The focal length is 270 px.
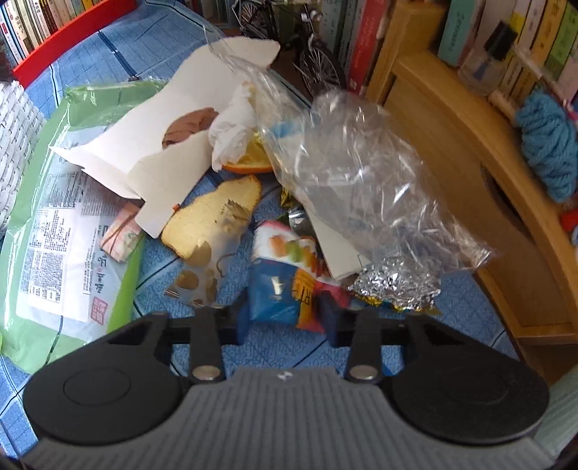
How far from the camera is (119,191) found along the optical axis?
0.467 ft

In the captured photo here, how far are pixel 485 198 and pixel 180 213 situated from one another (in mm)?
214

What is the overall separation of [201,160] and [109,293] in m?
0.125

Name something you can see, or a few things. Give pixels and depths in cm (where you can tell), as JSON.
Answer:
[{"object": "white card box", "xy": [152, 156], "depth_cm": 15.8}, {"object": "clear plastic bag", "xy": [361, 174]}, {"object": "crumpled tissue", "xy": [231, 130], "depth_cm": 17.0}, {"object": "blue snack wrapper", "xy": [278, 289]}, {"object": "green printed bag", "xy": [54, 217], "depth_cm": 18.3}, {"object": "desk", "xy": [275, 347], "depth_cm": 16.5}]

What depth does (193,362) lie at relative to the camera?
0.059 metres

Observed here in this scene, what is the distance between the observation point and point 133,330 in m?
0.071

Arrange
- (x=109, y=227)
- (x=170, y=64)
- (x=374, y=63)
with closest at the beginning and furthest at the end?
1. (x=374, y=63)
2. (x=109, y=227)
3. (x=170, y=64)

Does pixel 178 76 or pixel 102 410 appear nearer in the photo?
pixel 102 410

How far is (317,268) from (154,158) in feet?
0.421

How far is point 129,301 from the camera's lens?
0.154 meters

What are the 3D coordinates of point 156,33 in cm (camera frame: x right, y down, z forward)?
(-17.9, -27.1, 26.5)

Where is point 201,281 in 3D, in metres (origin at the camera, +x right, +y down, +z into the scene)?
(-0.054, 0.033, 0.164)

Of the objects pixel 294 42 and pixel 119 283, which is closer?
pixel 119 283

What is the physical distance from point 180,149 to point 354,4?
0.180 m

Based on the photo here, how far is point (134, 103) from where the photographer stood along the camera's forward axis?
225mm

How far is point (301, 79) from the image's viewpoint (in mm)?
229

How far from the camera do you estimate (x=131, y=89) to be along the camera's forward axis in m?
0.223

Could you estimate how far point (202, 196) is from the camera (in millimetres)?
192
